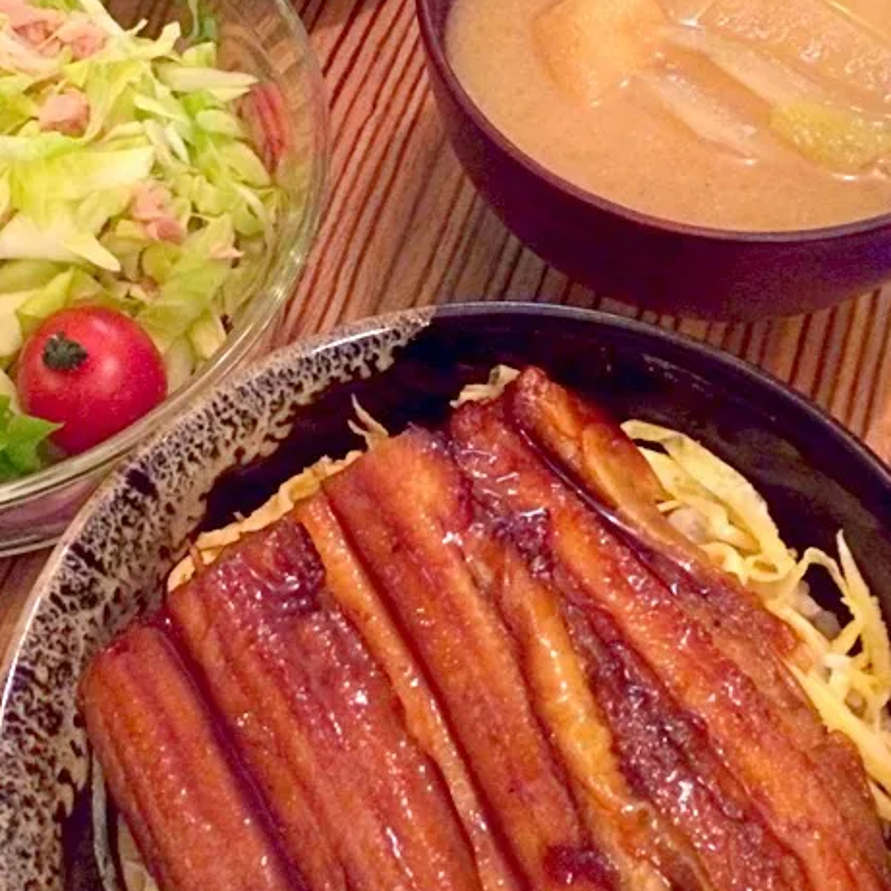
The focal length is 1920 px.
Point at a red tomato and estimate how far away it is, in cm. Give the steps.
Position in the image: (89, 375)
Edge pixels: (20, 395), (159, 354)
Size in pixels = √((159 - 20)² + (395 - 354)²) = 145 px
Physical size ≈ 2.5 cm
Depth = focal length × physical size / size in pixels = 1920 × 2.5 / 145 = 33.1 cm
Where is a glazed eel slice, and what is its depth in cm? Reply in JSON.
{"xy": [377, 874], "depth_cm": 26.1}
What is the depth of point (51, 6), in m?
0.378
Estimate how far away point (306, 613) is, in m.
0.278
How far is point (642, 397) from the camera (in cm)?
31.0
